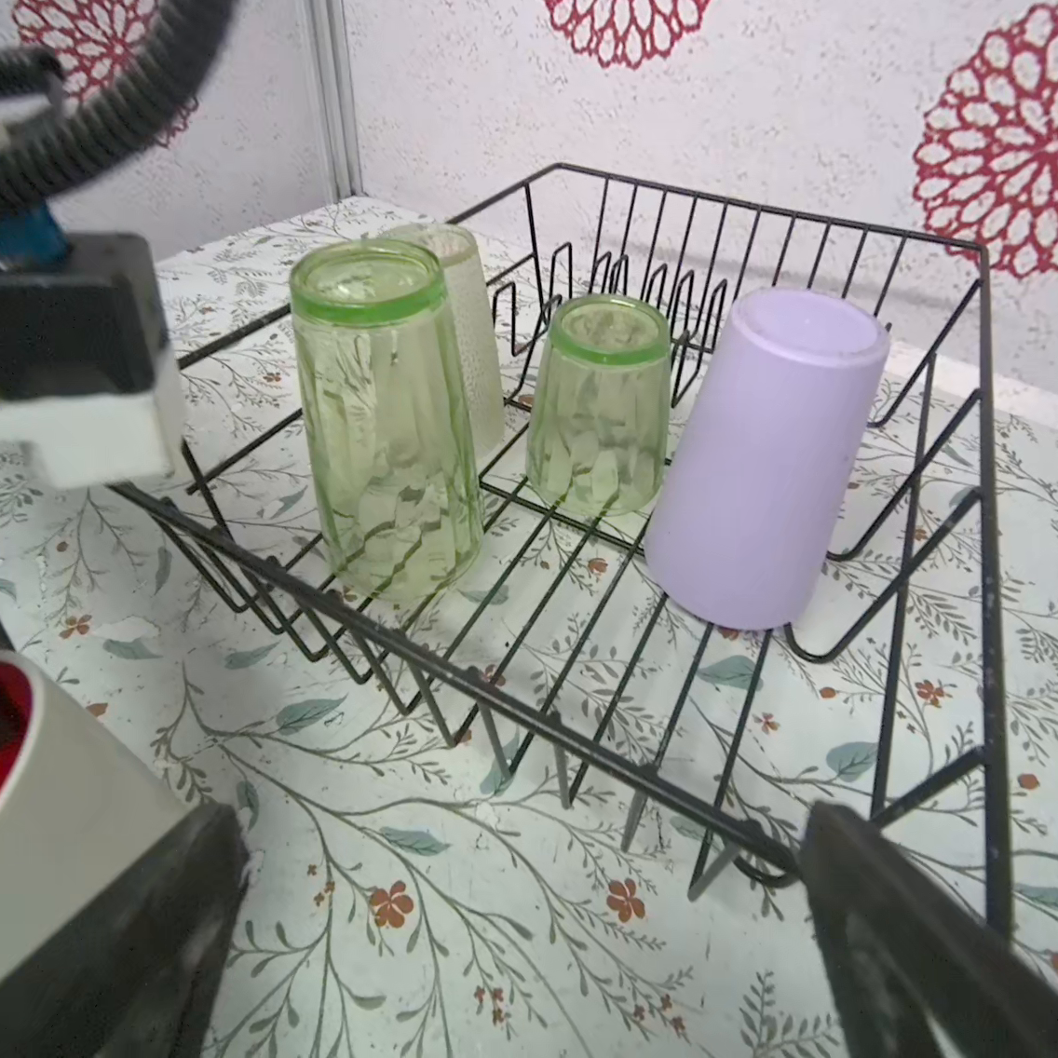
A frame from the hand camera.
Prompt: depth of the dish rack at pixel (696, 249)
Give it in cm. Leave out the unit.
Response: 62.7

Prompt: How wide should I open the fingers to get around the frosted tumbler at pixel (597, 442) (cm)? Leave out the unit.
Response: 7.1

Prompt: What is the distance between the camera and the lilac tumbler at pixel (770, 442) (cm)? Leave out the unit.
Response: 24.5

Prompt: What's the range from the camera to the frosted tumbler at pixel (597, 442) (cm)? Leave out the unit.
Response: 32.5

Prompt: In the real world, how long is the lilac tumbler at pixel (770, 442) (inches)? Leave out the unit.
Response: 5.7

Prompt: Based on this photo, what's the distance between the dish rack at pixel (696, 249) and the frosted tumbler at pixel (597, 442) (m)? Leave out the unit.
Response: 0.386

